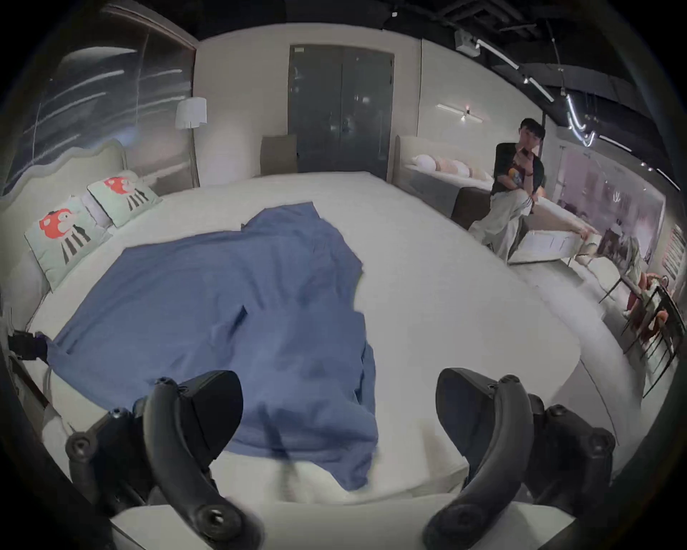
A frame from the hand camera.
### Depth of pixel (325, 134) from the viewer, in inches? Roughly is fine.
roughly 91in

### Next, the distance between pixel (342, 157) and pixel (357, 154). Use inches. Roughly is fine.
roughly 9in

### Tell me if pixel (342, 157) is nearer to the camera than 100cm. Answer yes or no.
no

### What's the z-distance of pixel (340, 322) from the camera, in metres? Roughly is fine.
roughly 0.23m

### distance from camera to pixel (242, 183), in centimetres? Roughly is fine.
roughly 104cm

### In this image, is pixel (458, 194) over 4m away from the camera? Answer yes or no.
no

